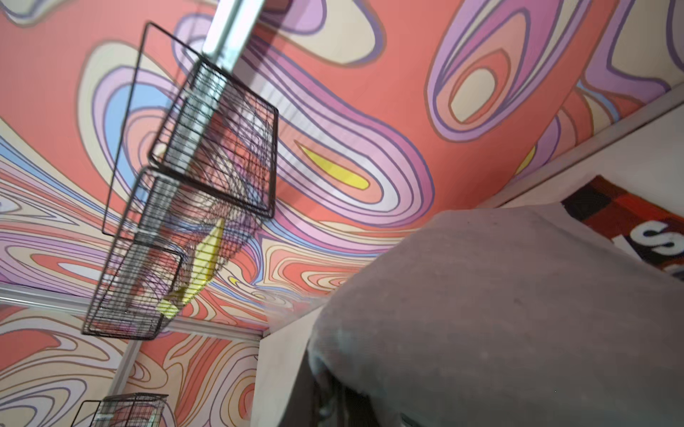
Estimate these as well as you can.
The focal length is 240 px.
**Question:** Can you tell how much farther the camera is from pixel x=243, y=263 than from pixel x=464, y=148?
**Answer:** 8.8 inches.

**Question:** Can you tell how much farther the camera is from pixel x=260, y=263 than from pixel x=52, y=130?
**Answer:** 10.2 inches.

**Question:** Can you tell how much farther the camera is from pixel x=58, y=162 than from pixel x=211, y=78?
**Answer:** 5.1 inches.

